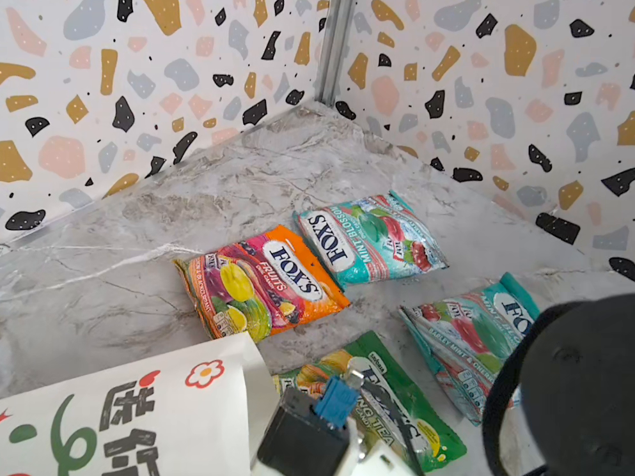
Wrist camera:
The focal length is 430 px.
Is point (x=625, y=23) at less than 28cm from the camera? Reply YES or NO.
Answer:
NO.
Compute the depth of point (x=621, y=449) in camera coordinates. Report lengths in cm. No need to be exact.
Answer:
11
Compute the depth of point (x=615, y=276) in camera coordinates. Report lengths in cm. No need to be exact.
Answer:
62
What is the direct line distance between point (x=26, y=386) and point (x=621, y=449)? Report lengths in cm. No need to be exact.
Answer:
43
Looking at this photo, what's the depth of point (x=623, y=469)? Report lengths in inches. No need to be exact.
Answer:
4
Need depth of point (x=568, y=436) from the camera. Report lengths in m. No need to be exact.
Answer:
0.12
